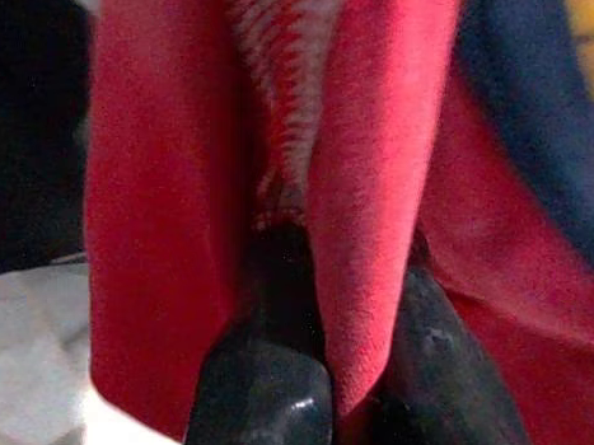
The red fabric near <368, 168> has a depth from the camera of 5.4 cm.
The estimated depth of pixel <225, 43> from the camera is 7.1 cm.
The estimated depth of pixel <272, 293> from the camera is 6.1 cm.
The camera is separated from pixel <355, 232> by 5.5 cm.
From the viewpoint of this photo, pixel <400, 310> is 6.1 cm away.
The camera sees pixel <221, 215> at a depth of 8.3 cm.
Of pixel <201, 150> and pixel <387, 83>, the one sitting further away is pixel <201, 150>.
